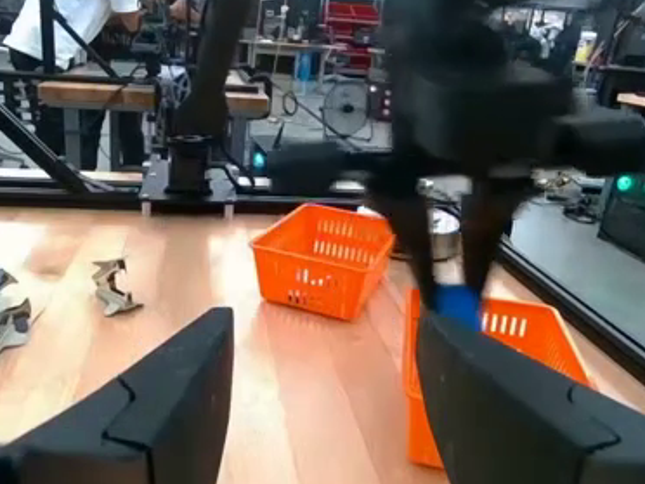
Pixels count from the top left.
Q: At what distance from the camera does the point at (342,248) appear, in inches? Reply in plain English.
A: The estimated depth of the point at (342,248) from the camera is 24.5 inches.
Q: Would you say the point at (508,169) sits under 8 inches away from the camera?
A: no
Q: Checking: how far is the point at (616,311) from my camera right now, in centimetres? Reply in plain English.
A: The estimated depth of the point at (616,311) from the camera is 249.2 centimetres.
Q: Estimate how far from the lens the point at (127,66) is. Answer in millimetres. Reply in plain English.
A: The depth of the point at (127,66) is 2058 millimetres.
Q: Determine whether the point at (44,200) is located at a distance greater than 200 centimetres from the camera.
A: no
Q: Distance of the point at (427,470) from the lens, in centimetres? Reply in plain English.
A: From where the picture was taken, the point at (427,470) is about 33.9 centimetres away.
